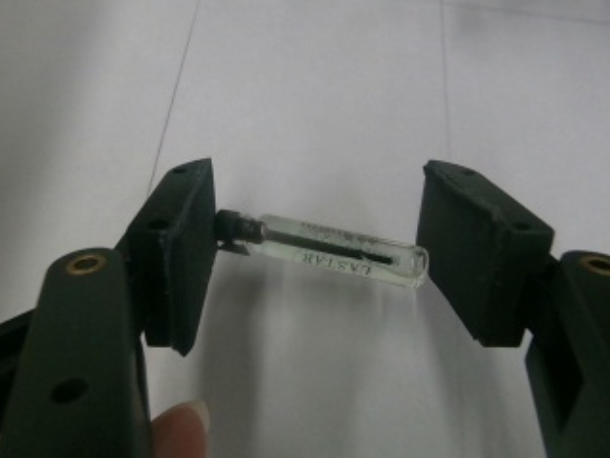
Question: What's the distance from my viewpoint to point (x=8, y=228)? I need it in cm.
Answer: Approximately 11.6 cm

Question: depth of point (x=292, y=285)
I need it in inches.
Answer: Approximately 4.6 in

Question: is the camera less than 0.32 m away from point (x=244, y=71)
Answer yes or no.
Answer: Yes

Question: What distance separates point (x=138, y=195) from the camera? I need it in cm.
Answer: Approximately 12.4 cm

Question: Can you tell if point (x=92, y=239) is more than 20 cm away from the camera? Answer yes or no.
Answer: No

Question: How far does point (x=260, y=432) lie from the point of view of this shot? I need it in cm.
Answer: Approximately 10.3 cm

